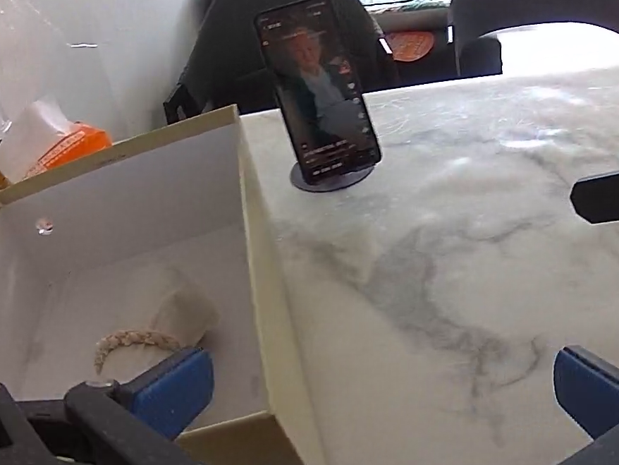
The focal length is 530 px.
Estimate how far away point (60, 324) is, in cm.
40.1
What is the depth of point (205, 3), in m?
1.43
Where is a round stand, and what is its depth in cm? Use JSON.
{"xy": [350, 178], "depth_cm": 51.1}
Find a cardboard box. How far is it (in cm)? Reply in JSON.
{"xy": [29, 299], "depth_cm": 40.5}
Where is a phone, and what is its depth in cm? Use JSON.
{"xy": [319, 92], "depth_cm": 46.0}
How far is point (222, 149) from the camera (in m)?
0.44
